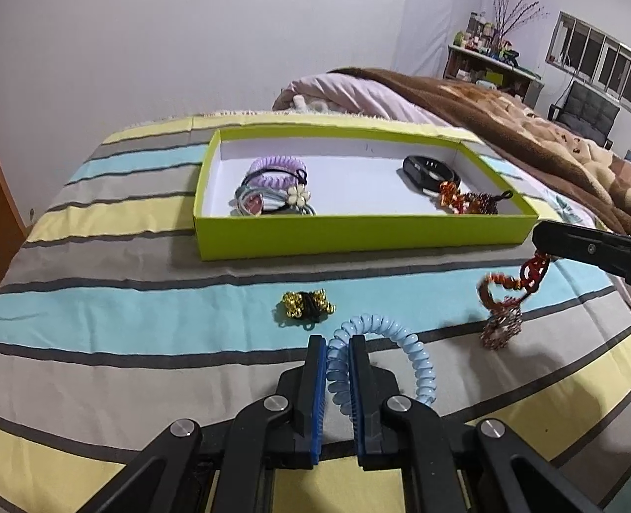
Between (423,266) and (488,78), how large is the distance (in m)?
2.56

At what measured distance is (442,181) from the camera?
260 millimetres

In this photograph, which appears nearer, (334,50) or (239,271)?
(239,271)

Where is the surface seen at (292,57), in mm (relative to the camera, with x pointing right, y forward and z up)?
(-125, 1218, 943)

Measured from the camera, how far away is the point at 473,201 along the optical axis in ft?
0.83

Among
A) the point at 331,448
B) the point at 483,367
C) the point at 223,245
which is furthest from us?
the point at 223,245

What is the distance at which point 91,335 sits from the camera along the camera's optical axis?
139mm

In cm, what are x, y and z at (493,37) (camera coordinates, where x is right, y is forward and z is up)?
(145.3, 173.5, 188.3)

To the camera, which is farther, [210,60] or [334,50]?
[334,50]

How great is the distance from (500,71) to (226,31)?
207.7 cm

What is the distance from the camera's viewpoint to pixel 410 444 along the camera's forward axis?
0.200 ft

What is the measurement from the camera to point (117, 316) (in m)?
0.15

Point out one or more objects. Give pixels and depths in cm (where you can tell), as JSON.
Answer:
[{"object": "lime-green tray", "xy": [367, 238], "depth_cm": 19.8}, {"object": "gold-and-black hair tie", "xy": [306, 308]}, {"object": "light-blue spiral hair tie", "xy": [395, 337]}, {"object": "black band", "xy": [429, 169]}, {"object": "striped cloth", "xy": [96, 305], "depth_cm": 15.3}]

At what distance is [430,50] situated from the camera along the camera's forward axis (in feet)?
5.67

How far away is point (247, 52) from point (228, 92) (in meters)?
0.20

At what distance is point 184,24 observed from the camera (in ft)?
2.71

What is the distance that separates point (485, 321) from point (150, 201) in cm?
27.6

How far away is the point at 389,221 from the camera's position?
0.19m
